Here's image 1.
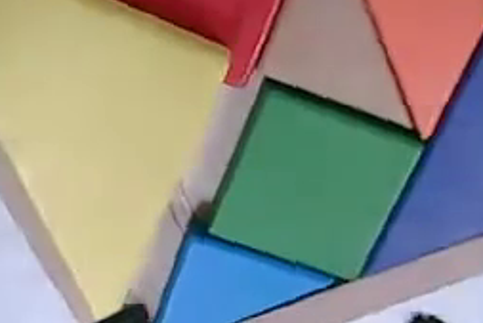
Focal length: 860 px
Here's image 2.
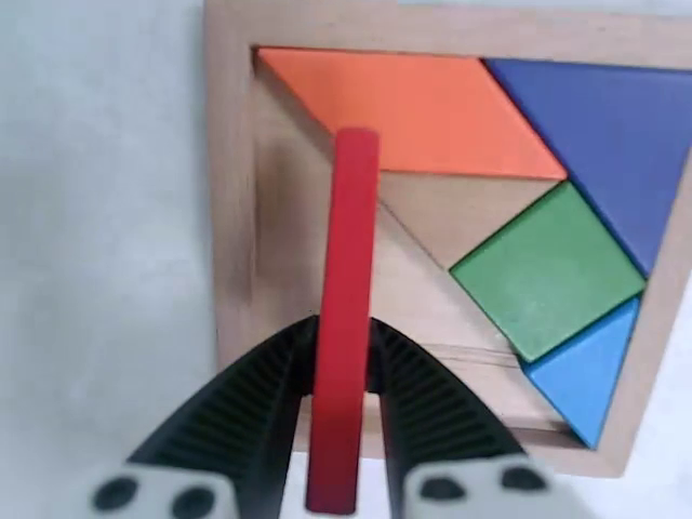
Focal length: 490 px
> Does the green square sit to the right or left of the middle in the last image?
right
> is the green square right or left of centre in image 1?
right
